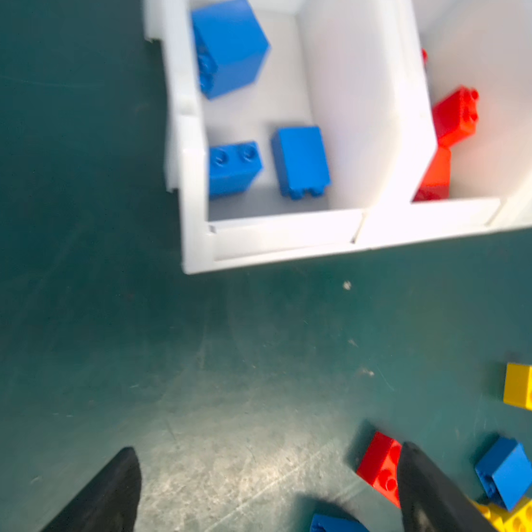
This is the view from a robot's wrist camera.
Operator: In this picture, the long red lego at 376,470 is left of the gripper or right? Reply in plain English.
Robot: Aligning the TCP with the long red lego at 376,470 requires a shift to the right.
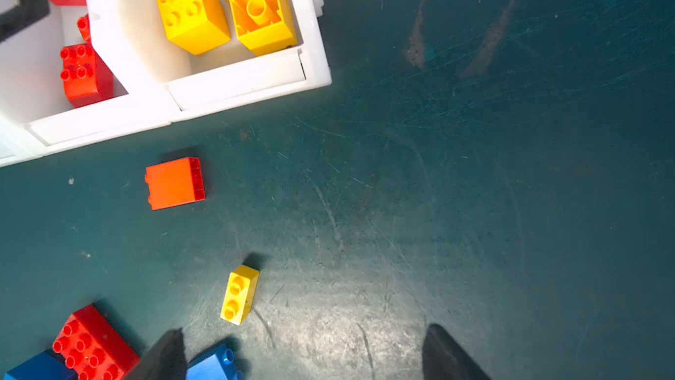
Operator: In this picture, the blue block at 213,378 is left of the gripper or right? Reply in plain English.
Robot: Aligning the TCP with the blue block at 213,378 requires a shift to the left.
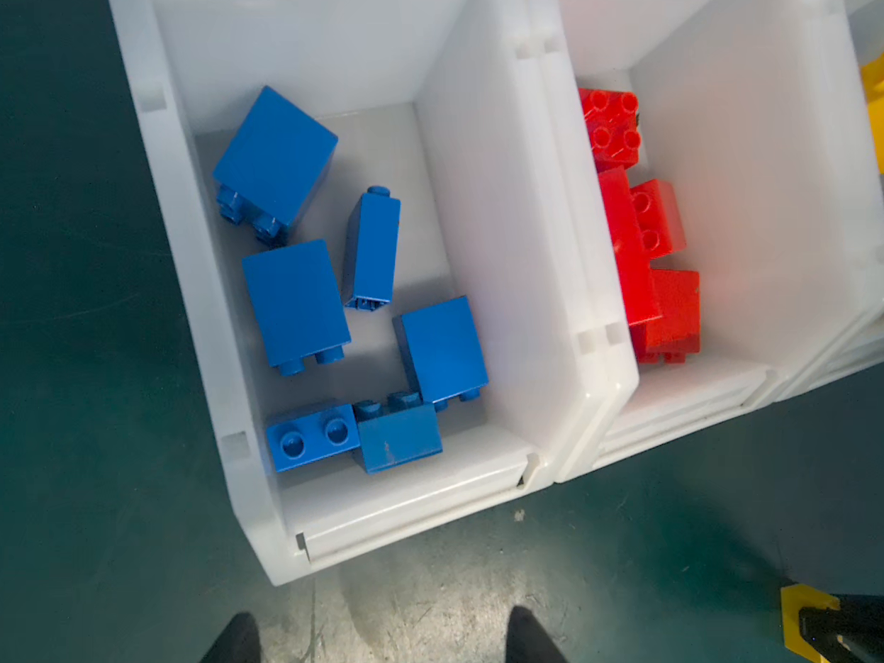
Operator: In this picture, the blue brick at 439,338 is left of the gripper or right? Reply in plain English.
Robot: Aligning the TCP with the blue brick at 439,338 requires a shift to the right.
